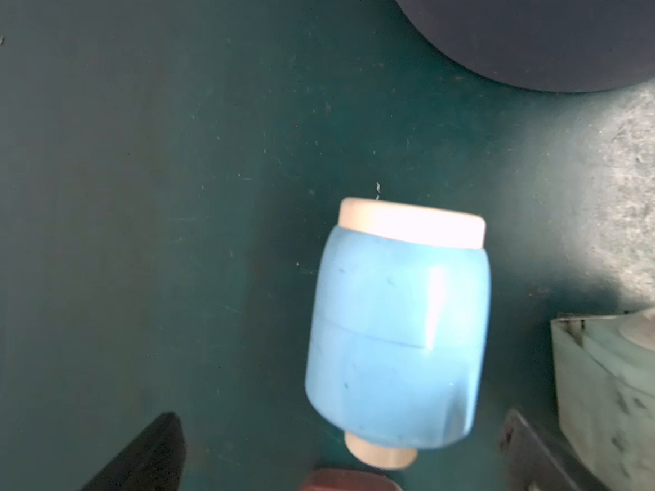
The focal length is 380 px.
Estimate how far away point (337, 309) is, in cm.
11.7
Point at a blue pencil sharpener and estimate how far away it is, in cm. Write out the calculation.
Location: (401, 308)
Opposite edges: (381, 468), (414, 206)
Apparent size = sqrt((414 - 381)**2 + (468 - 206)**2) = 264 px
Real size ~ 8.1 cm
Distance from the camera = focal length * real size / apparent size = 380 * 8.1 / 264 = 11.7 cm
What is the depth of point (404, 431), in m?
0.111
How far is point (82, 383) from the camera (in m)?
0.221
